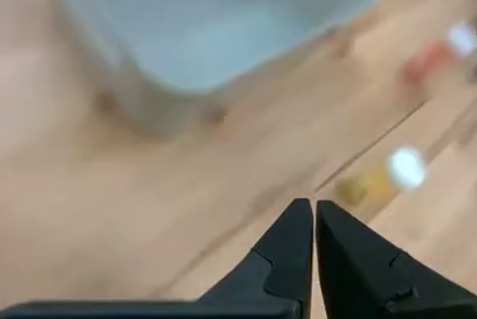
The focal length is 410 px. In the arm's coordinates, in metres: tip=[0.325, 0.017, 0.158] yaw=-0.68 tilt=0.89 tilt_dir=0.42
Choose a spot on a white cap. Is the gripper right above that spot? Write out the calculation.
White cap: at (407, 165)
Spot straight below the gripper: (162, 275)
Error right in the picture ≈ 0.135 m
Error up in the picture ≈ 0.069 m
Picture right, in the arm's axes = (cos(yaw), sin(yaw)) = (cos(-0.68), sin(-0.68)) = (0.778, -0.629)
Picture up, in the arm's axes = (-sin(yaw), cos(yaw)) = (0.629, 0.778)
Move = error right × picture right + error up × picture up = 0.135 × (0.778, -0.629) + 0.069 × (0.629, 0.778) = (0.148, -0.031) m
Goal = tip + move = (0.325, 0.017) + (0.148, -0.031) = (0.473, -0.014) m
Length of the move = √(0.148² + (-0.031)²) = 0.151 m
Lined up (within 0.02 m)? 0.151 ≥ 0.02, so no
